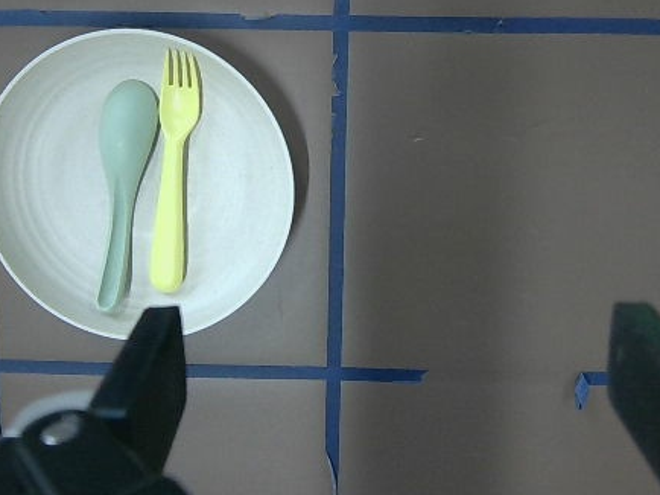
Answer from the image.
Suppose I mirror this picture across its horizontal axis. Would the fork at pixel (181, 70) then appear on the right or left?
left

Moving the plate at pixel (43, 188) the least distance sideways to touch a side border, which border, right or left, would it touch?
left

Which direction, left or right, do you sweep the fork at pixel (181, 70) to get it closer to the gripper, as the camera sees it?
right

